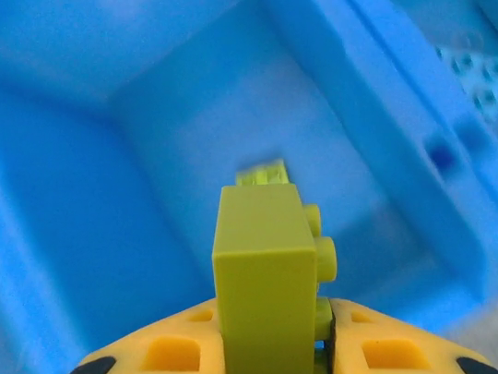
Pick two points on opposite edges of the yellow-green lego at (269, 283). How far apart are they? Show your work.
Real size ≈ 1.9 cm
Opposite edges: (214, 283), (320, 283)
Apparent size = 320 − 214 = 106 px
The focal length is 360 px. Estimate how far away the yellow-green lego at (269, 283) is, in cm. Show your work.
Depth = focal length × real size ÷ apparent size = 360 × 1.9 ÷ 106 = 6.5 cm
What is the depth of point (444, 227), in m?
0.14
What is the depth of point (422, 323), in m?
0.16
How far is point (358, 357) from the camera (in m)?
0.06
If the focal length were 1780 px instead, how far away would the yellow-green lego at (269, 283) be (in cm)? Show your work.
Depth = focal length × real size ÷ apparent size = 1780 × 1.9 ÷ 106 = 31.9 cm
